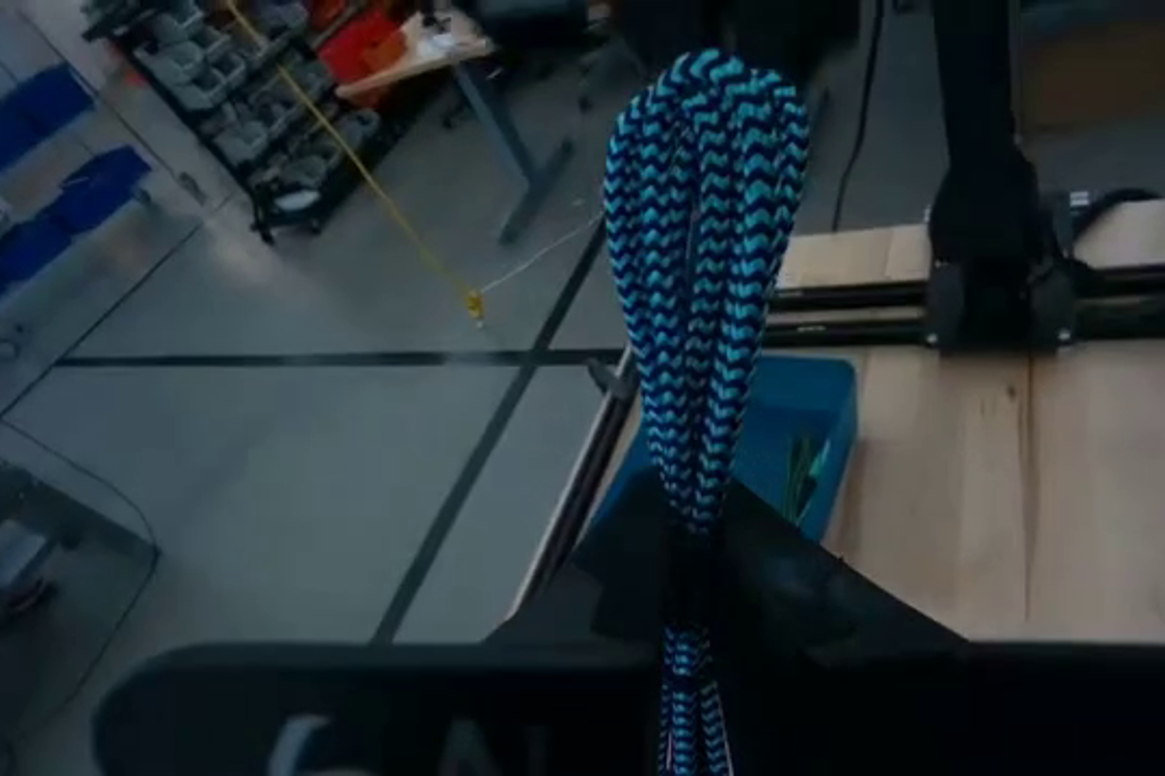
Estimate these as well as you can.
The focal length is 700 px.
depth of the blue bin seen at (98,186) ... 4.76 meters.
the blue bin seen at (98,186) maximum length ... 0.72 meters.
